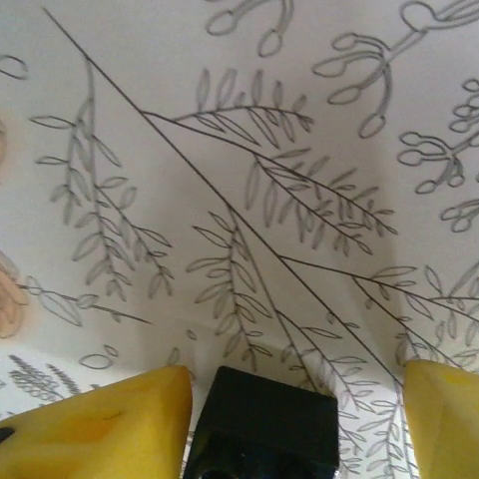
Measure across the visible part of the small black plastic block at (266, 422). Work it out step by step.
Actual span ≈ 3.2 cm
Edge pixels: (198, 422), (336, 422)
Span in pixels = 336 − 198 = 138 px
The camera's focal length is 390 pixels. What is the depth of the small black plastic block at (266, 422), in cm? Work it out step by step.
Distance from the camera = focal length × actual span ÷ span in pixels = 390 × 3.2 ÷ 138 = 9.0 cm
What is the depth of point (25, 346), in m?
0.101
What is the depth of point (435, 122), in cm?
7.2
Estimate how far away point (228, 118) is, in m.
0.075
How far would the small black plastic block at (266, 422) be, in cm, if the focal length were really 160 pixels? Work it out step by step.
Distance from the camera = focal length × actual span ÷ span in pixels = 160 × 3.2 ÷ 138 = 3.7 cm
